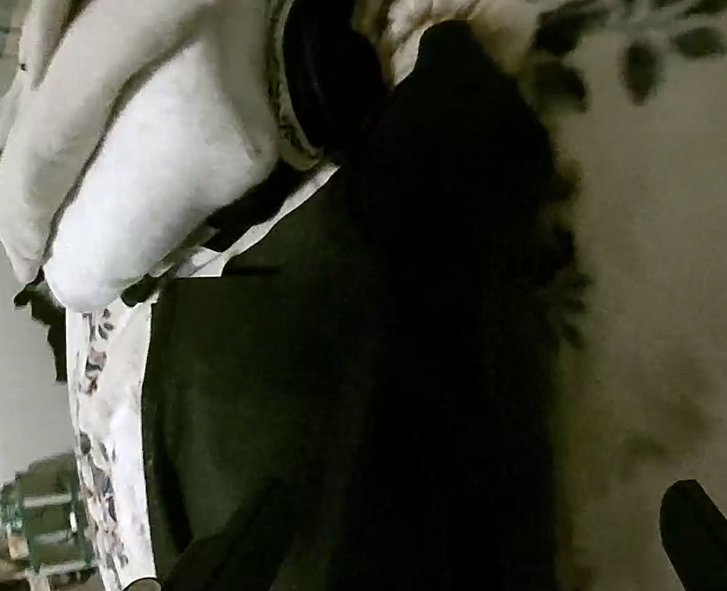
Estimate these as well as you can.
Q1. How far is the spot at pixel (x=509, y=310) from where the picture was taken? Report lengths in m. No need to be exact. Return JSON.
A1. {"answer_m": 0.16}

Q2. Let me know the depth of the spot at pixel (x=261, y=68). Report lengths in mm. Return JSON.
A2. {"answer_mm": 218}

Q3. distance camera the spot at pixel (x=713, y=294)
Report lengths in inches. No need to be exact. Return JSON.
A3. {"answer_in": 5}

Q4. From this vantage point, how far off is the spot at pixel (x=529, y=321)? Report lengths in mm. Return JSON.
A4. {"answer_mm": 162}

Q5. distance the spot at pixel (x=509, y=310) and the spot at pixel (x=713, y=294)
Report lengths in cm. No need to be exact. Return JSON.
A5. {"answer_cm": 7}

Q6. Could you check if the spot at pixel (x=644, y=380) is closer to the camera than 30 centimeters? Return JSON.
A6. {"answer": true}

